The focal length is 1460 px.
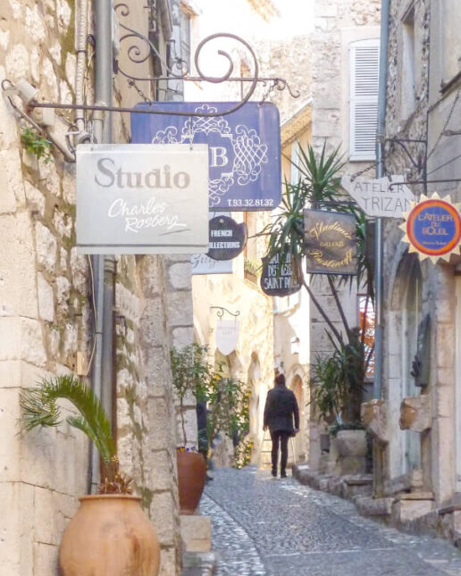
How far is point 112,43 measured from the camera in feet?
24.5

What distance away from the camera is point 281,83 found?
919 cm

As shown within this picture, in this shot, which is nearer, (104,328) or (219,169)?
(104,328)

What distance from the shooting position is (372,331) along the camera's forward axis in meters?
22.4

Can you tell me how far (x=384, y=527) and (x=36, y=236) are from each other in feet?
26.6

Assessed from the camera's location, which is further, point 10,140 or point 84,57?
point 84,57

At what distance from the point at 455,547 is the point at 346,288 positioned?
1145 centimetres

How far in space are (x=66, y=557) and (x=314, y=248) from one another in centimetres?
1097

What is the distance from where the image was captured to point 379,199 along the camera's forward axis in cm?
1270

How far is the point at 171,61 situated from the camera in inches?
541

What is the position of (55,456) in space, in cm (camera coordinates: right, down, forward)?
(-74, 72, 623)

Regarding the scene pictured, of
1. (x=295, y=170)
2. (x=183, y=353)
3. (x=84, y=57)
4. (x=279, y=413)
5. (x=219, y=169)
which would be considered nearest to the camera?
(x=84, y=57)

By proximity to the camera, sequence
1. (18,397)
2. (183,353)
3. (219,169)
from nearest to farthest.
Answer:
(18,397) < (219,169) < (183,353)

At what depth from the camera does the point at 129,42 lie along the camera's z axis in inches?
381

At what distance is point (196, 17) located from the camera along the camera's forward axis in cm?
2828

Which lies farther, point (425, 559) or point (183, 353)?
point (183, 353)

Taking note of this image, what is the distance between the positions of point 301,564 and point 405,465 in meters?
5.34

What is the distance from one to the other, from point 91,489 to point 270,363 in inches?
1019

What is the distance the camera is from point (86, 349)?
22.7 ft

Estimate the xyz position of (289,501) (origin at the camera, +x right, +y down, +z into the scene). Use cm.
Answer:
(65, 237, 1617)

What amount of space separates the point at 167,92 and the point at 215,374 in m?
5.24

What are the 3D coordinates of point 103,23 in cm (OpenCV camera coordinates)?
(-63, -130, 726)

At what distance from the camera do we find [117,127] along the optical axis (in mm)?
8663
